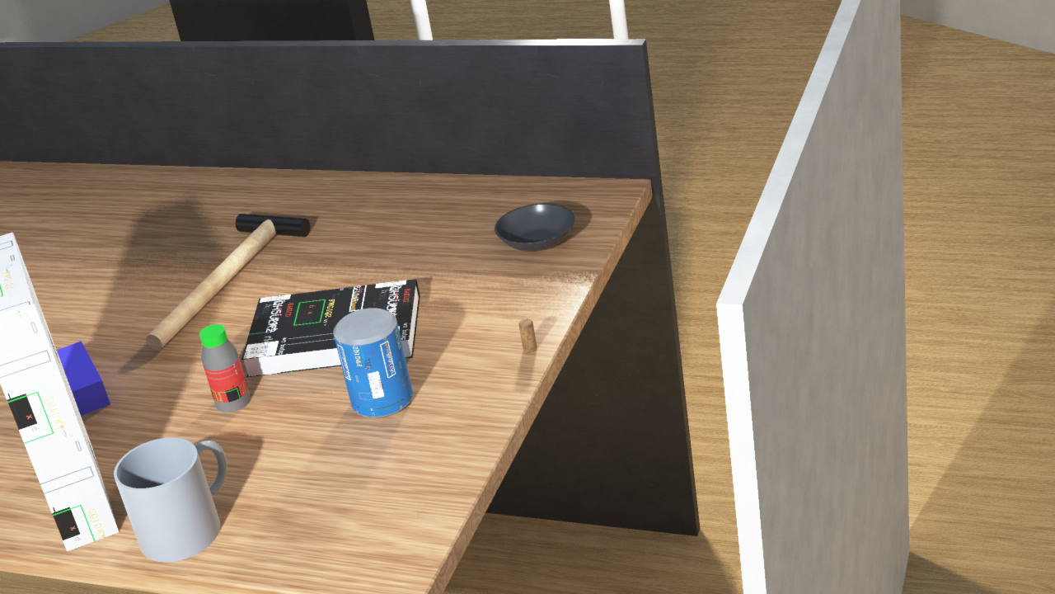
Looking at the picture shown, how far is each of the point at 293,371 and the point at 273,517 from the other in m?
0.282

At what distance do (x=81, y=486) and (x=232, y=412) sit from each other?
0.823 feet

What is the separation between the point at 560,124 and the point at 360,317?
55.5 cm

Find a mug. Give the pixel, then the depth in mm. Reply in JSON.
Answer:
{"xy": [174, 505], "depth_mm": 1568}

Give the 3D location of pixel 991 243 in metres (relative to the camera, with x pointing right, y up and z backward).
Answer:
(0.966, 0.111, -3.156)

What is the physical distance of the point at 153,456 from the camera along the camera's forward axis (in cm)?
163.1

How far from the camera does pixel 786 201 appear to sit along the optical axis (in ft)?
4.260

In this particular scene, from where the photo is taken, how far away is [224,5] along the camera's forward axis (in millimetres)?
3776

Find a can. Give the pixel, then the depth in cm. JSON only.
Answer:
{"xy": [373, 362], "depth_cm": 172.6}

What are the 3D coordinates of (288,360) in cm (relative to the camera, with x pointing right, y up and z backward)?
(-29.6, -7.9, -187.4)

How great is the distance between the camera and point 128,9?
5152 millimetres

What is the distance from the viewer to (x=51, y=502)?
63.28 inches

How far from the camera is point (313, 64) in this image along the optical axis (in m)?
2.258

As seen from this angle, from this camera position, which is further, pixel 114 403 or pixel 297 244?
pixel 297 244

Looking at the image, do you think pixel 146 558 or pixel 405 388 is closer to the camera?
pixel 146 558

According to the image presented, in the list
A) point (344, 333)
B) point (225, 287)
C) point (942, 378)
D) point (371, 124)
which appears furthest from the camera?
point (942, 378)

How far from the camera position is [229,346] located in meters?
1.796

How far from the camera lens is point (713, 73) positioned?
408.5cm

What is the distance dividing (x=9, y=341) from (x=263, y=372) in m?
0.421
